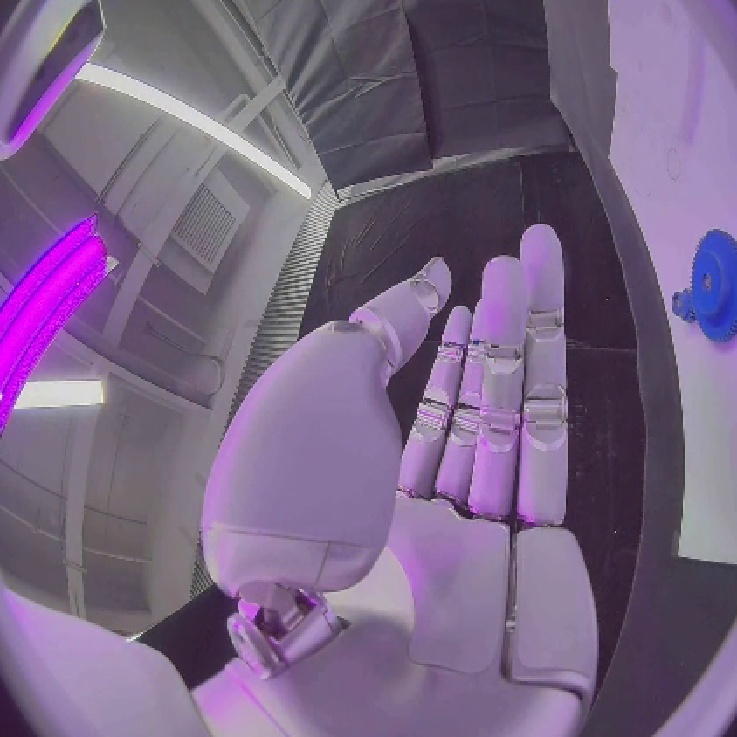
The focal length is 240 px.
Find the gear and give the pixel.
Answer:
(718,285)

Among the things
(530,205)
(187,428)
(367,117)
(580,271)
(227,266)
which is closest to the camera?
(580,271)

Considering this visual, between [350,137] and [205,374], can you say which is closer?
[350,137]

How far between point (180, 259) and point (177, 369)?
63.9 centimetres

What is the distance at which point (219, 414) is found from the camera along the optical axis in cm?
138.0

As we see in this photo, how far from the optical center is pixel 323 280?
119.5cm

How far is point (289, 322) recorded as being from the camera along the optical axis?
1245 millimetres

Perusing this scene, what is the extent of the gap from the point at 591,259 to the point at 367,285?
2.981 feet

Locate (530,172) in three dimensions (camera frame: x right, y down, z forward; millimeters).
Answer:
(725, -719, 772)

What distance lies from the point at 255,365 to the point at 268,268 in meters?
0.661

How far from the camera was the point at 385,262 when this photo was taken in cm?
101.2

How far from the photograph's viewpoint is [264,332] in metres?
1.356

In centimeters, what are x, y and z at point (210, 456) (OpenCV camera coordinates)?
(-107.1, 47.8, 136.7)

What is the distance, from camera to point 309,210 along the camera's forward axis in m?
1.614

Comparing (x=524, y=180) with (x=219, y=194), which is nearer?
(x=524, y=180)

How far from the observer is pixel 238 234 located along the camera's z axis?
5.612ft

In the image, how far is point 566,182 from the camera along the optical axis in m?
0.665

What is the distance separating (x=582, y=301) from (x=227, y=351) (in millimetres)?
1915
